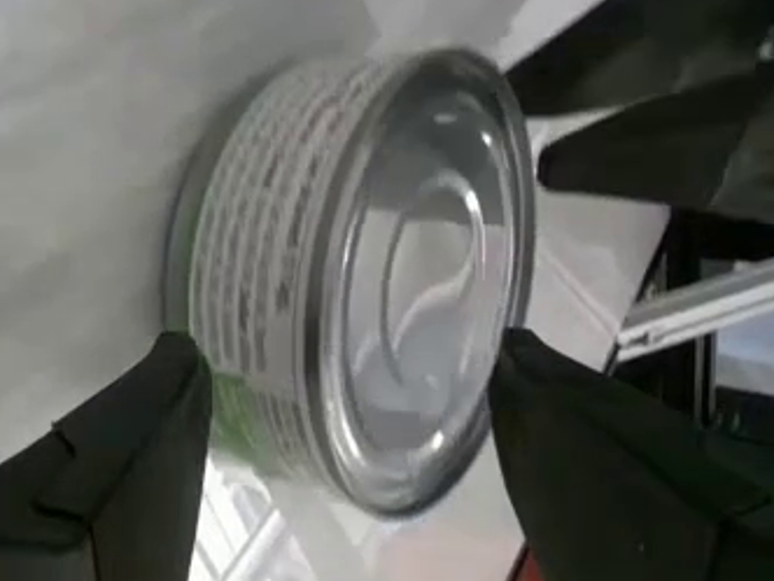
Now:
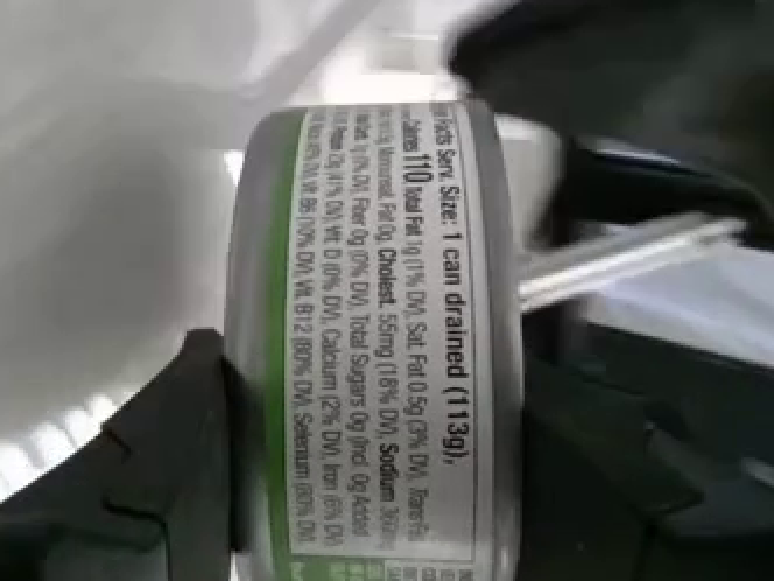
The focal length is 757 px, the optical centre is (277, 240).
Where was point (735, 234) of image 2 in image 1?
out of view
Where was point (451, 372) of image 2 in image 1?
moved
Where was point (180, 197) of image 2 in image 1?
hidden
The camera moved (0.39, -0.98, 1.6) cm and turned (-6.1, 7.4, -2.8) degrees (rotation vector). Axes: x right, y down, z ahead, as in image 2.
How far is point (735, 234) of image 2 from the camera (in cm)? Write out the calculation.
Match in image 1: out of view, so can't triangulate
Depth by eye ≈ 43.2 cm
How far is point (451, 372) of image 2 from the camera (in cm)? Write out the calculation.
Match in image 1: it moved, so can't triangulate
Depth by eye ≈ 8.2 cm
